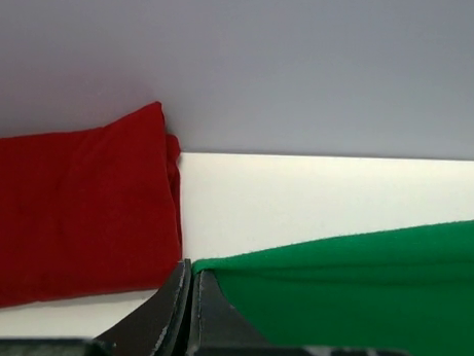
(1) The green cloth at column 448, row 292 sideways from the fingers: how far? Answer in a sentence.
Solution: The left/right displacement of the green cloth at column 448, row 292 relative to the tool tip is 3.5 in to the right.
